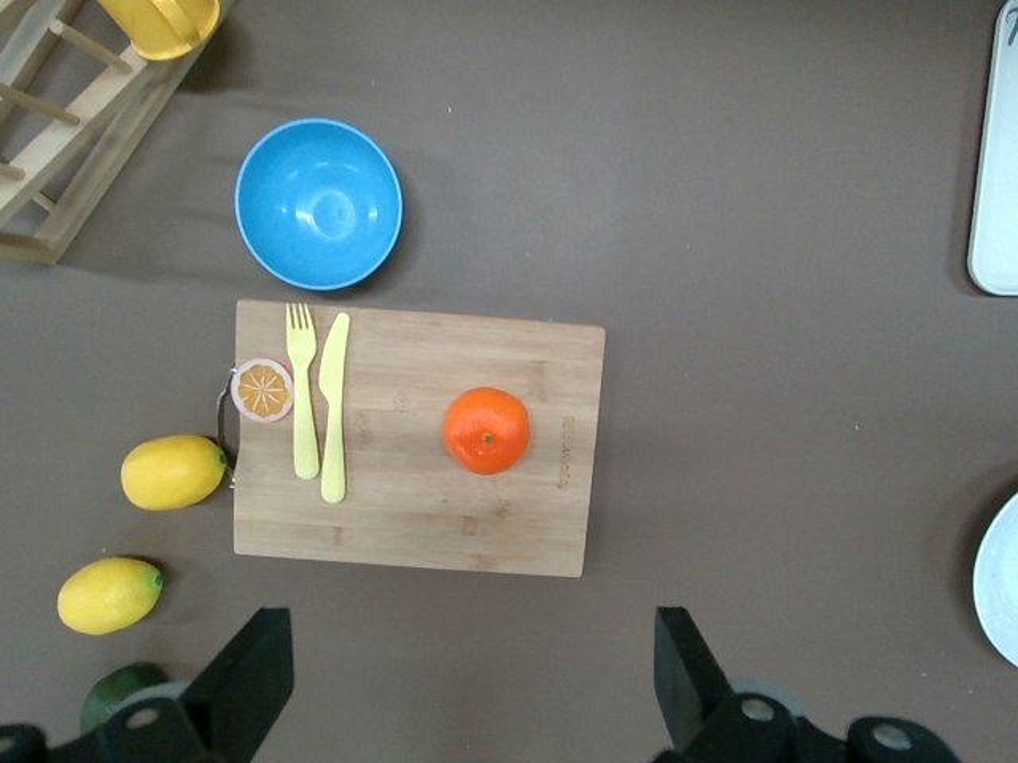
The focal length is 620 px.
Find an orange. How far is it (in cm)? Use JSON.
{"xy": [485, 433], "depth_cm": 50.5}
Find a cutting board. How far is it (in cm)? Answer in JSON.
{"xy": [415, 509], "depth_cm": 57.2}
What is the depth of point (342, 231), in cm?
53.9
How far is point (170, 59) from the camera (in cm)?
48.9
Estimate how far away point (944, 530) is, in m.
0.598
